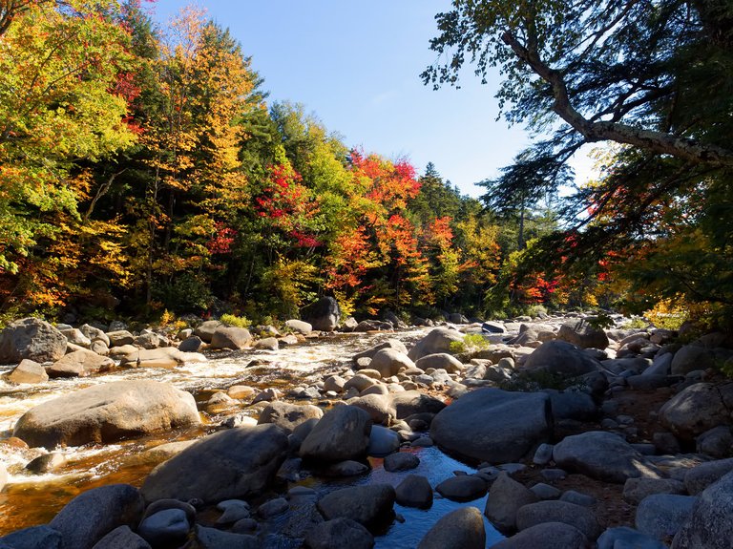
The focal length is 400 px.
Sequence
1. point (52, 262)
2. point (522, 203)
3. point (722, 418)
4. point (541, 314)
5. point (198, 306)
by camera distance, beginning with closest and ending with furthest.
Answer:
1. point (722, 418)
2. point (522, 203)
3. point (52, 262)
4. point (198, 306)
5. point (541, 314)

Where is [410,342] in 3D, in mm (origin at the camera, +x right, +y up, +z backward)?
(1883, -2874, -16875)

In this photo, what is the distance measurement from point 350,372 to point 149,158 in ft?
47.3

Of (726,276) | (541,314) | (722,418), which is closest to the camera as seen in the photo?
(726,276)

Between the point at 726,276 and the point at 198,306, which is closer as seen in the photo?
the point at 726,276

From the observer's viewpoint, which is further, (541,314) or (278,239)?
(541,314)

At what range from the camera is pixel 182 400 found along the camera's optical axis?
6316mm

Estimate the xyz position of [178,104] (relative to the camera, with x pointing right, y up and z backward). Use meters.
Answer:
(-8.26, 7.49, -17.53)

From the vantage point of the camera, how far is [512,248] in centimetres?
3578

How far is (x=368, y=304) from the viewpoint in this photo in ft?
84.4

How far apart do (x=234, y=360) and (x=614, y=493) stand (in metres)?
10.0

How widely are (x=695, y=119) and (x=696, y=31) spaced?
1.69 m

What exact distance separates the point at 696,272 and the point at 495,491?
2760 millimetres

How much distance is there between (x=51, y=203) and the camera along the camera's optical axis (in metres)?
9.45

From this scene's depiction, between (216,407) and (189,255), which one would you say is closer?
(216,407)

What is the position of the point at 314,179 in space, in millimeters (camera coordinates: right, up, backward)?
(-2952, 5417, -22578)

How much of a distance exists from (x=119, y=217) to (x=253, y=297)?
6.94 metres

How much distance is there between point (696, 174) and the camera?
198 inches

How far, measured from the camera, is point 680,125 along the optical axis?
5371 mm

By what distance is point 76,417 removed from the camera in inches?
214

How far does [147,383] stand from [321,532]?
431cm

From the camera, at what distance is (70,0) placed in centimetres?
904

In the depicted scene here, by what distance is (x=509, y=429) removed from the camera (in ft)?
16.3
